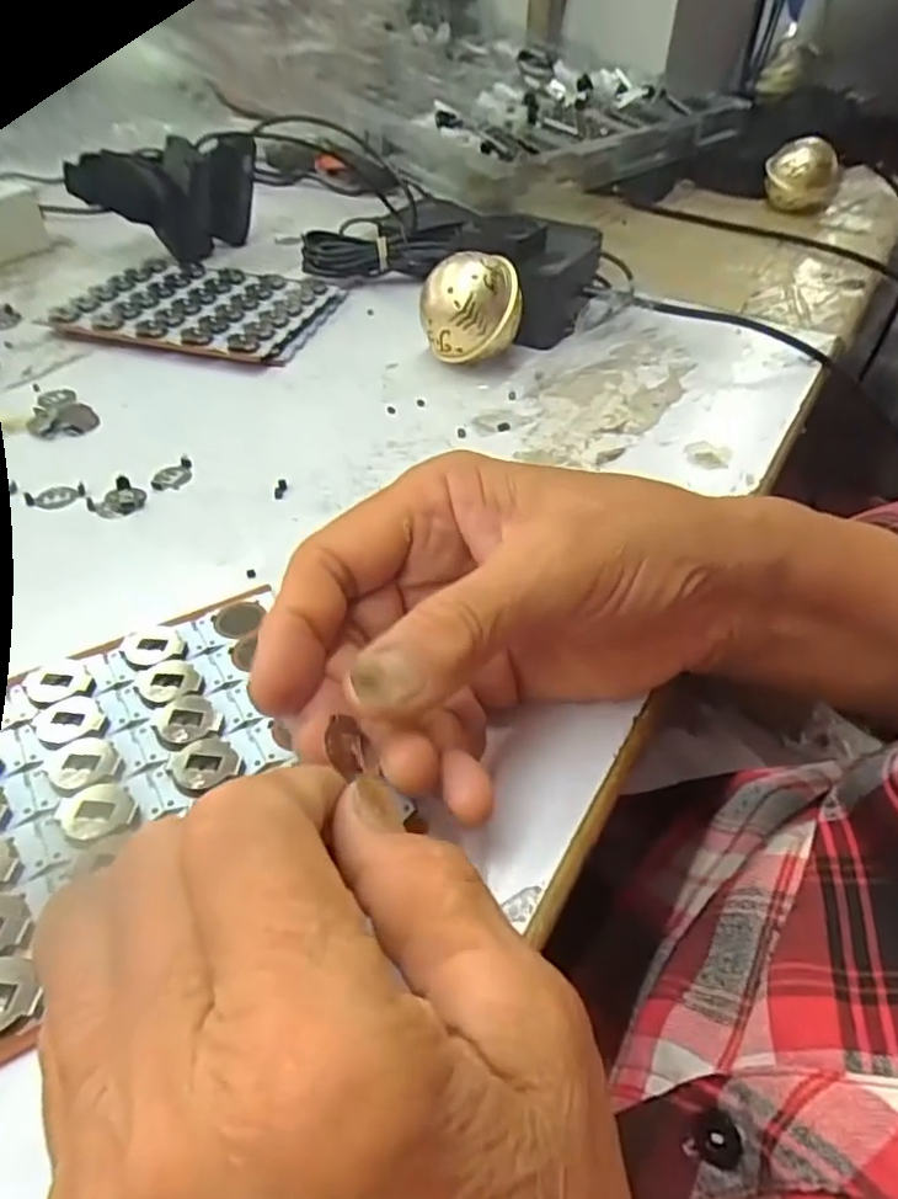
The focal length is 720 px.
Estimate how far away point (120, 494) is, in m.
0.308
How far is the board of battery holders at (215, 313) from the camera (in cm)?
44.7
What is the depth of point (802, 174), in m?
0.604
